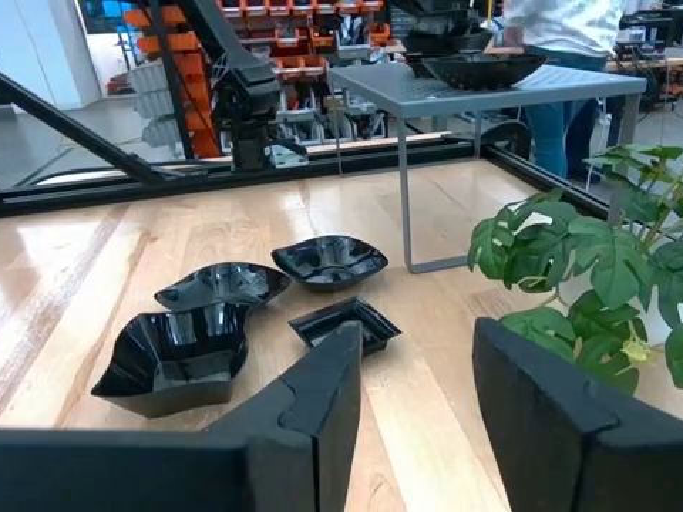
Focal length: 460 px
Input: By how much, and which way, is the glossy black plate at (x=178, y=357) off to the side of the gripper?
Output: Roughly 148 mm left.
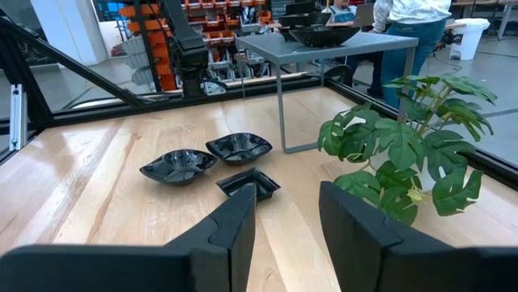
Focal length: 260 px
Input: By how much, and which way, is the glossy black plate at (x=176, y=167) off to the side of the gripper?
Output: Roughly 132 mm left.
